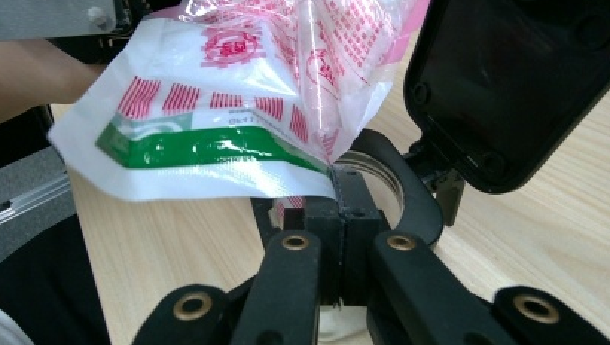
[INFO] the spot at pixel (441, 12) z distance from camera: 0.130 m
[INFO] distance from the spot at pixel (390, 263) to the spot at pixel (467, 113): 0.089 m
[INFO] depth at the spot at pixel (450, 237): 0.210 m
